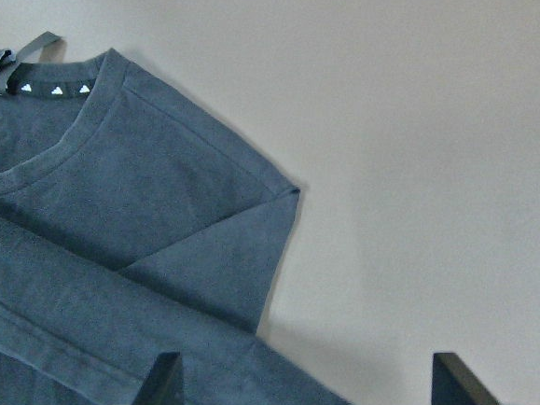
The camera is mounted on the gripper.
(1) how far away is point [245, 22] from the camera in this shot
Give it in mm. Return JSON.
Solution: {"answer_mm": 302}
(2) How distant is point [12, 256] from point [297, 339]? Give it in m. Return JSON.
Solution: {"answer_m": 0.19}
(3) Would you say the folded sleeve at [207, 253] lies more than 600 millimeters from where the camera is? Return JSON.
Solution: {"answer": false}
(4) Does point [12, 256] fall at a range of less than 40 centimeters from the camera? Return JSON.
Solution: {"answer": true}
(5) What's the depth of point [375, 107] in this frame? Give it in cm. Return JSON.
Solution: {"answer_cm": 28}
